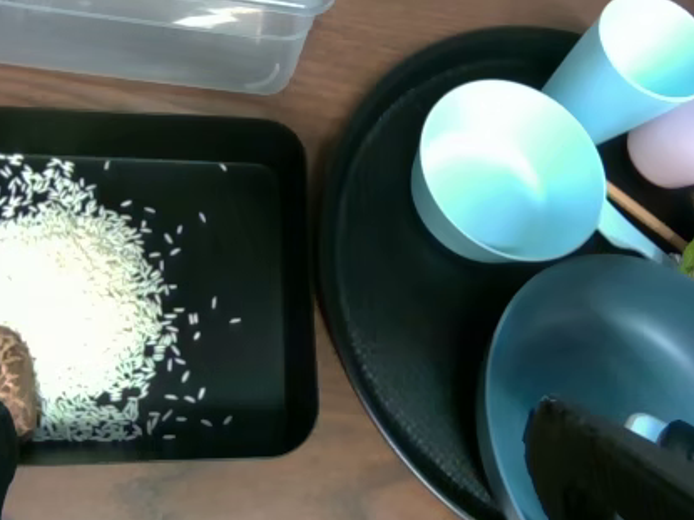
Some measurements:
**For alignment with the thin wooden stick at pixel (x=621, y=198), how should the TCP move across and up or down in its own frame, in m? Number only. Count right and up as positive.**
[+0.243, -0.071]

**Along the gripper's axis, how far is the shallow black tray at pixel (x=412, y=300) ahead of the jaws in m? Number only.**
0.214

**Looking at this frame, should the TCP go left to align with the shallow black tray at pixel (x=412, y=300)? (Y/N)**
N

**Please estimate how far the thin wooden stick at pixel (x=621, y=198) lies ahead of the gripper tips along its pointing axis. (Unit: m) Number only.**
0.279

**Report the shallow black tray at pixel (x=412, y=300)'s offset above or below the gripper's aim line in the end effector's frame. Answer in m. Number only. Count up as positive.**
-0.112

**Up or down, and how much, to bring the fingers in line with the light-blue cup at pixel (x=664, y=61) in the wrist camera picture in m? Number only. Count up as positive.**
+0.020

